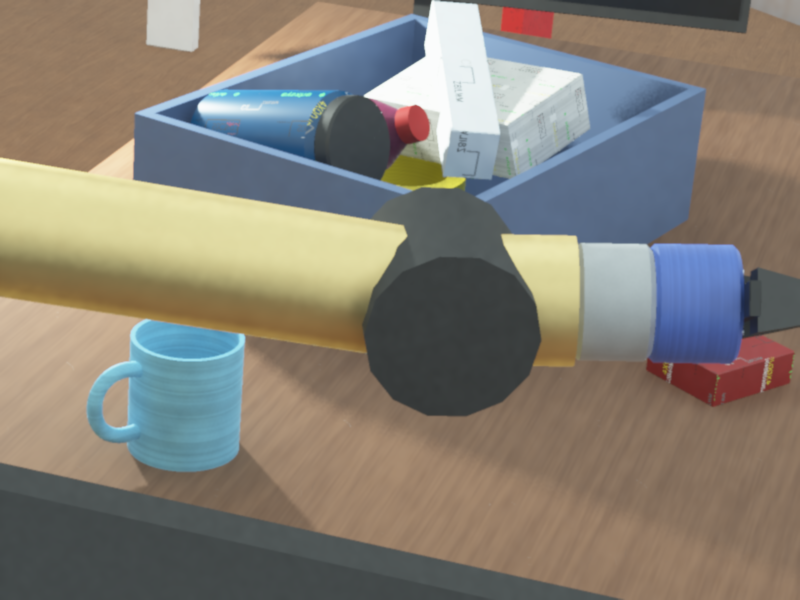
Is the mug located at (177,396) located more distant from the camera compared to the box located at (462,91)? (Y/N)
N
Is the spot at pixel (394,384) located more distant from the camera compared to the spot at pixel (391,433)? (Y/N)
N
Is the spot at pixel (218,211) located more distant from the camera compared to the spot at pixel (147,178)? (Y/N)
N
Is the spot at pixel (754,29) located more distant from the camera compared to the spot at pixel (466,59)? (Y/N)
Y
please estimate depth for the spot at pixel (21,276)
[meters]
~1.09 m
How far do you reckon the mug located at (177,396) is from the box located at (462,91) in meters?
~0.49 m
